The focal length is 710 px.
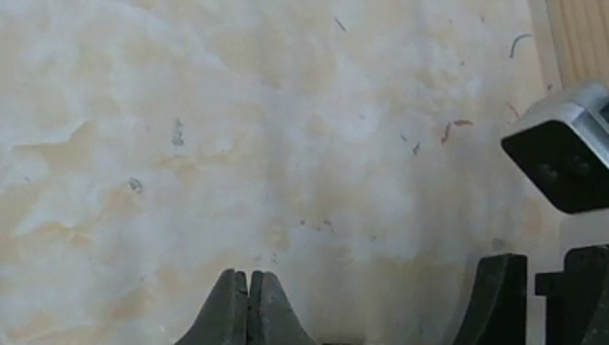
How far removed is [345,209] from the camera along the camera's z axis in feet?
0.931

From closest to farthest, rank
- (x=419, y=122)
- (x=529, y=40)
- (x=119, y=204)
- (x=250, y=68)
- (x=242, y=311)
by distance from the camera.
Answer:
(x=242, y=311) → (x=119, y=204) → (x=250, y=68) → (x=419, y=122) → (x=529, y=40)

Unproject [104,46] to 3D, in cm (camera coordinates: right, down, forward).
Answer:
(-7.1, -4.4, 24.6)

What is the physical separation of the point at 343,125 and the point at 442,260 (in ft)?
0.233

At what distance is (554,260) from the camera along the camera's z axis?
0.338 metres

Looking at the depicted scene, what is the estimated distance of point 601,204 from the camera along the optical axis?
24.8cm

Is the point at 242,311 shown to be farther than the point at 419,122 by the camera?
No

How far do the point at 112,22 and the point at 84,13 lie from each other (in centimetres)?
1.0

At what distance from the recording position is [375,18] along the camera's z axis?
1.028ft

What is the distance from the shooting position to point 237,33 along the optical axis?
0.904 feet

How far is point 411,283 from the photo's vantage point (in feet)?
0.960

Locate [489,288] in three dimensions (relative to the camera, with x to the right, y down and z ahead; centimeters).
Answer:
(7.0, 4.4, 27.5)

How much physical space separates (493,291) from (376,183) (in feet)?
0.204

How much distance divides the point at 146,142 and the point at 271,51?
66 mm

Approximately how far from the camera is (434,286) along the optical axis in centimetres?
29.8

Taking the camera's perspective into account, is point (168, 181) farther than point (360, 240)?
No

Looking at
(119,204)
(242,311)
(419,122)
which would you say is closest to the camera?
(242,311)

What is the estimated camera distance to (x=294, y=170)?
27.5cm

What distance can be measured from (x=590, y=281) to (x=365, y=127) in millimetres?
104

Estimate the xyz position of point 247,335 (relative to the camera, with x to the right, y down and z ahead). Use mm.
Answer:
(-9, 25, 105)

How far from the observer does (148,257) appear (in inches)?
9.36

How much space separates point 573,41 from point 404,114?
109mm
